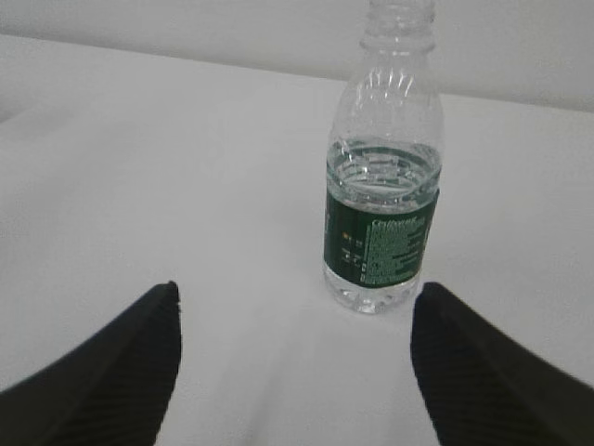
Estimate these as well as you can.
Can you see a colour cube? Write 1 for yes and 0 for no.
0
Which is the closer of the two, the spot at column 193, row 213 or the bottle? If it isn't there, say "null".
bottle
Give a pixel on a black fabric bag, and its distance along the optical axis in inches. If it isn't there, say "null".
null
